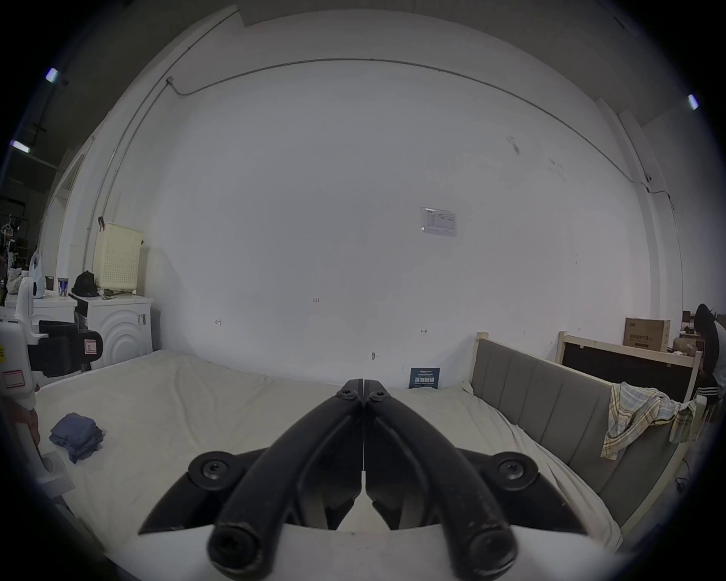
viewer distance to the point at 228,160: 117.8 cm
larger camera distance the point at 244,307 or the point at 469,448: the point at 244,307
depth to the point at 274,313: 115.7 cm
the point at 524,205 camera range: 119.1 cm
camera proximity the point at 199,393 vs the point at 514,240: the point at 199,393
